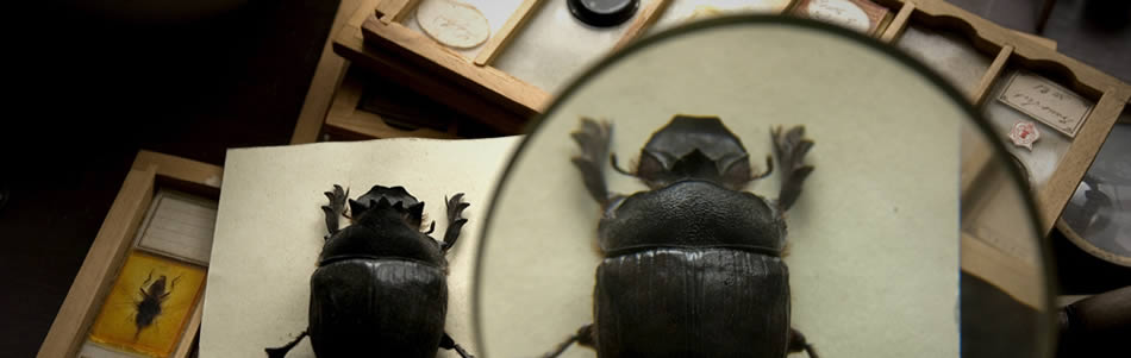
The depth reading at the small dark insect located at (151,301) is 13.8 inches.
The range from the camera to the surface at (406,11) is 14.1 inches.
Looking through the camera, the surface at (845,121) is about 9.0 inches away.
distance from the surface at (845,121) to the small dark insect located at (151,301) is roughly 9.1 inches
